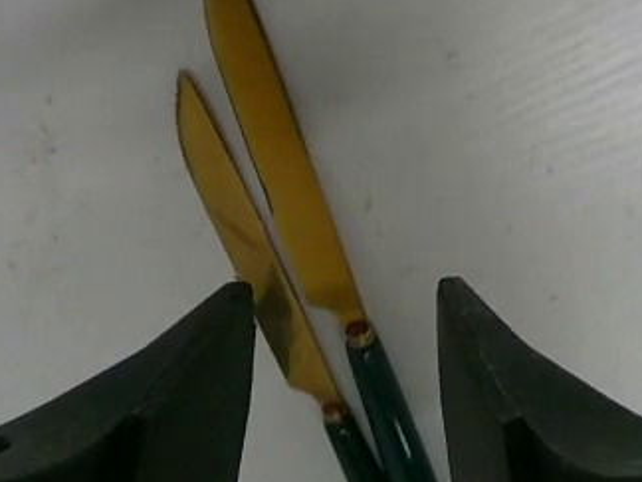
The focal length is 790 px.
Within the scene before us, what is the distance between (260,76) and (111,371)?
0.106 m

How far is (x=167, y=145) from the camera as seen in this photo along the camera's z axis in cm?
20.6

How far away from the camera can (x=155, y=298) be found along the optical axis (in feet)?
0.768

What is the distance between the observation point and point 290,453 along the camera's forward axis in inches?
10.34

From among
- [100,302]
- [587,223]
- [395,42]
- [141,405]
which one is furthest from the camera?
[100,302]

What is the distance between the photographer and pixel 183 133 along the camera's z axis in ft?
0.667

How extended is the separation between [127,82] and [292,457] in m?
0.135

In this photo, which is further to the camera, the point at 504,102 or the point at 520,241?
the point at 520,241

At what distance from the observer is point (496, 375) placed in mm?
94

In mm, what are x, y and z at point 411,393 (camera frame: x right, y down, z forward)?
(28, 47, 243)

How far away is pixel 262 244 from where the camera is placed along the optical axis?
21.8 centimetres

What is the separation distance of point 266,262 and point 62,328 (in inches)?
2.76

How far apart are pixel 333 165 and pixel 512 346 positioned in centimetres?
10.6

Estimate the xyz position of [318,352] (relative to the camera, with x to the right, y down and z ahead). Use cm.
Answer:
(-0.1, 3.3, 23.6)

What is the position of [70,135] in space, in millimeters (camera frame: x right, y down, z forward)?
(-65, -28, 208)

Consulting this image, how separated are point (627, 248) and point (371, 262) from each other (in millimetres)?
70

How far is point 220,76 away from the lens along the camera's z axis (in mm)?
194

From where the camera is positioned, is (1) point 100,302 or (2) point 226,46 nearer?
(2) point 226,46

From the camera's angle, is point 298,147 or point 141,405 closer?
point 141,405

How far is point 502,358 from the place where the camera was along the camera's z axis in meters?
0.100

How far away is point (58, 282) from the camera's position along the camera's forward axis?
23.5cm

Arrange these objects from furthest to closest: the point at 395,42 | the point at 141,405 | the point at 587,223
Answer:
1. the point at 587,223
2. the point at 395,42
3. the point at 141,405

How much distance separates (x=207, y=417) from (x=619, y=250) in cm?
14.1
